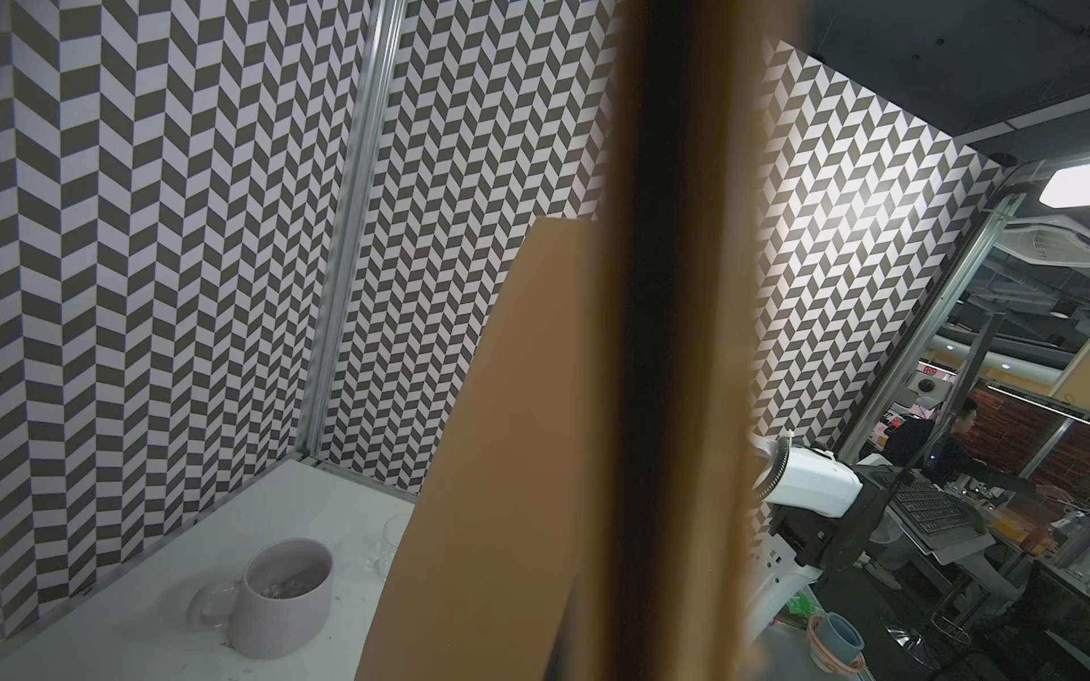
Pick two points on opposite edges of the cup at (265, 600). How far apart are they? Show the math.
Real span: about 11.3 cm
Opposite edges: (245, 567), (296, 649)
Span in pixels = sqrt((296 - 245)^2 + (649 - 567)^2) = 97 px
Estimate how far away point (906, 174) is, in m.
0.621
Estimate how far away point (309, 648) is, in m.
0.481
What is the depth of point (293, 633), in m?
0.460
